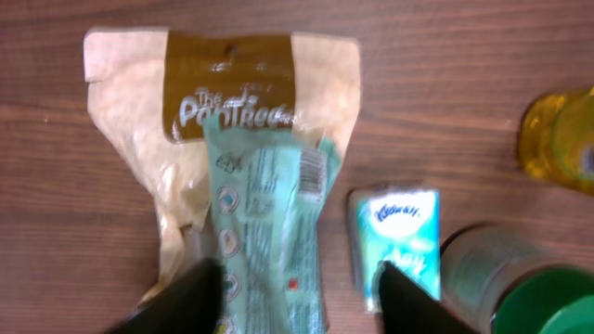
Operator: Would you need to slide right to line up with the bottle seen at (x=555, y=142)? Return a boolean.
Robot: True
Operator: Would you need to slide right to line up with the packet seen at (x=393, y=211)? Return a boolean.
Robot: True
Operator: Based on the wrist camera, what up or down move of the end effector aligns it with the bottle seen at (x=555, y=142), in cm? No need to be exact. Say it as you would aloud.
Robot: Up one centimetre.
